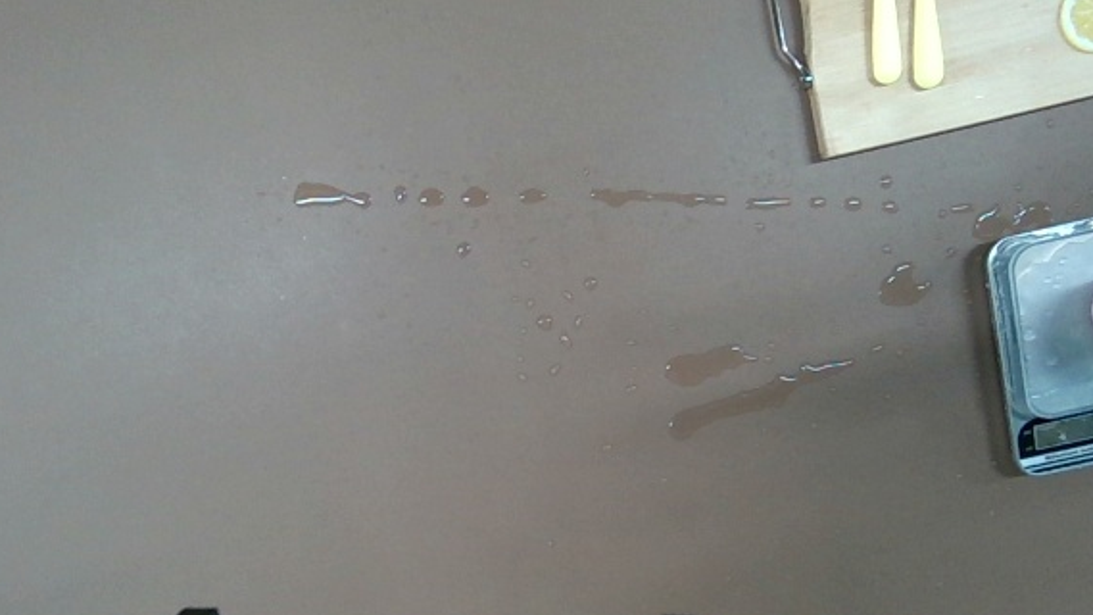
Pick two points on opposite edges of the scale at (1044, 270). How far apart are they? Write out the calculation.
Actual size: about 20.4 cm
Edges: (1042, 229), (1042, 473)
Apparent size = 473 - 229 = 244 px
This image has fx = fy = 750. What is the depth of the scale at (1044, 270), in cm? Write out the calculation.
Depth = focal length * actual size / apparent size = 750 * 20.4 / 244 = 62.7 cm
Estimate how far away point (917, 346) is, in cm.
63.0
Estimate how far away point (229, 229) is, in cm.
62.4
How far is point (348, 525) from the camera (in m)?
0.658
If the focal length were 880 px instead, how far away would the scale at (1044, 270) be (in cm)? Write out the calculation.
Depth = focal length * actual size / apparent size = 880 * 20.4 / 244 = 73.6 cm
